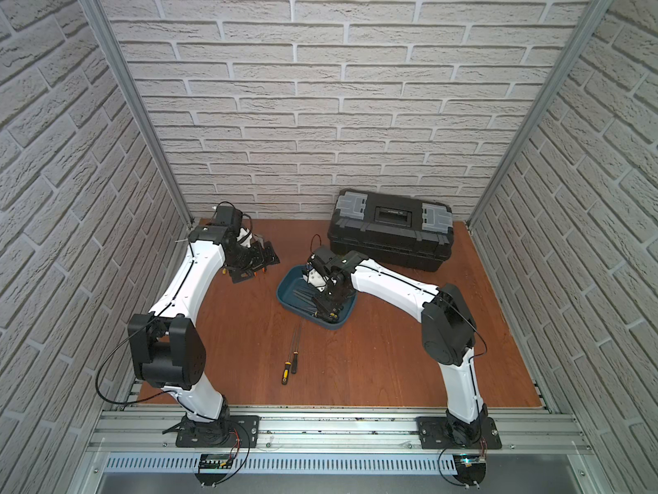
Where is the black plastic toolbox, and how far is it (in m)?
(397, 231), 0.972 m
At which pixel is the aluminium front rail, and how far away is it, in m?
(307, 441), 0.745 m
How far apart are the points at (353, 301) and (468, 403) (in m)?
0.400
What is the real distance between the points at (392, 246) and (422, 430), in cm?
53.0
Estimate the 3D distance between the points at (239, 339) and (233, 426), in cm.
23.5
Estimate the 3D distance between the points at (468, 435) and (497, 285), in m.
0.623
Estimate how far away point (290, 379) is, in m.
0.846
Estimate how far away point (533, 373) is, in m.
0.907
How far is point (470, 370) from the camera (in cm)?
58.3
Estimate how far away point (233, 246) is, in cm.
64.3
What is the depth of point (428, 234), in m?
0.958
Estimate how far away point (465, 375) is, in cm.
58.0
